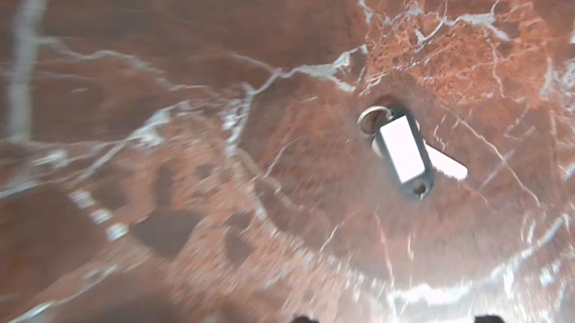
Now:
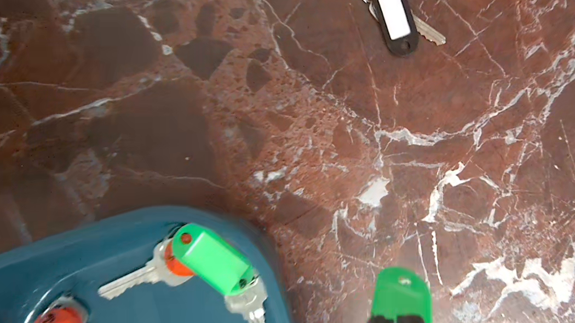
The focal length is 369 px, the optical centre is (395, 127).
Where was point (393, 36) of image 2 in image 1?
[402, 178]
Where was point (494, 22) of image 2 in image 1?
[524, 141]
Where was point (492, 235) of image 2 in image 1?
out of view
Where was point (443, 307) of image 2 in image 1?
out of view
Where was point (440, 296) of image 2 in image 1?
out of view
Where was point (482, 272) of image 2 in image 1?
out of view
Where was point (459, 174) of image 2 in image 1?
out of view
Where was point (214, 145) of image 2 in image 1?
out of view
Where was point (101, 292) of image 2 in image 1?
out of view
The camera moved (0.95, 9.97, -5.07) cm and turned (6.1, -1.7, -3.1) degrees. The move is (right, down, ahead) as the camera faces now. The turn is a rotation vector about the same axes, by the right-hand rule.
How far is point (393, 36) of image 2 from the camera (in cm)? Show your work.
In image 1: (402, 178)
Lens distortion: small, but non-square pixels can throw off triangulation
Depth ≈ 23.6 cm
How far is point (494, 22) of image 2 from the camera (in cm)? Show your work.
In image 1: (524, 141)
Lens distortion: small, but non-square pixels can throw off triangulation
Depth ≈ 25.2 cm
